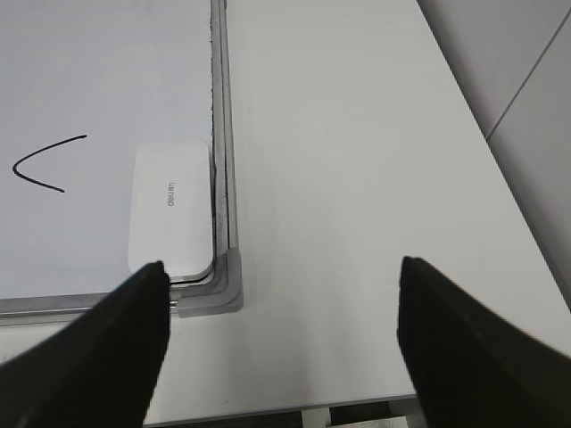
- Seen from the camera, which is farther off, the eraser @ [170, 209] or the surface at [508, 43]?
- It would be the surface at [508, 43].
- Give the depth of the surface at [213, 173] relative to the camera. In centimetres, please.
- Roughly 38.7 centimetres.
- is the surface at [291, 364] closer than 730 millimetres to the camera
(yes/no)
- Yes.
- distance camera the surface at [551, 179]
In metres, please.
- That's 0.387 metres.
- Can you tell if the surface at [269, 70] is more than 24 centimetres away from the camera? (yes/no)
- Yes.
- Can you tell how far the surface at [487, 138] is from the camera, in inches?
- Somewhere near 18.8 inches.
